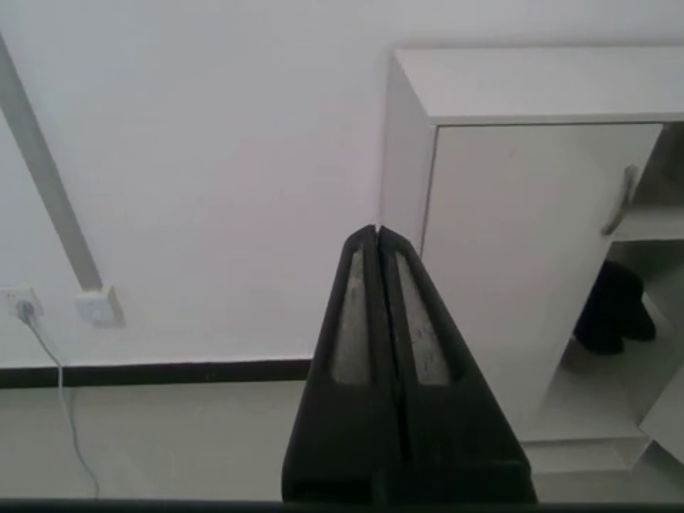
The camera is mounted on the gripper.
1. Quick one: depth of the white door panel at (527, 257)? I need it in cm.
around 57.9 centimeters
2. Quick one: depth of pixel (651, 163)? I need it in cm.
around 82.4 centimeters
3. Quick one: depth of pixel (555, 195)? I need it in cm.
around 52.8 centimeters
4. Quick one: depth of pixel (7, 418)? I need it in cm.
around 103.0 centimeters
5. Quick one: depth of pixel (208, 308)? I need it in cm.
around 96.9 centimeters
6. Quick one: depth of pixel (103, 193)? I need it in cm.
around 79.7 centimeters
